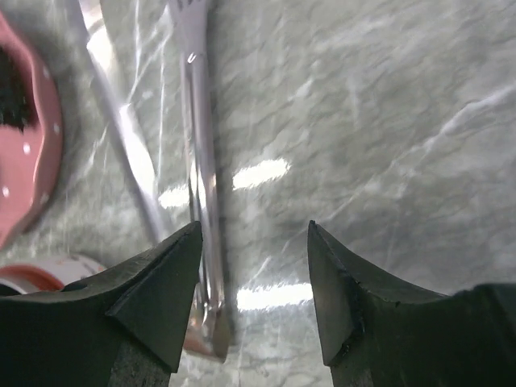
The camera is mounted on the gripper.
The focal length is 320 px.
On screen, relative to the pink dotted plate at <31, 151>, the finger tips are lower.
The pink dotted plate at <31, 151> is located 20 centimeters from the end effector's fingertips.
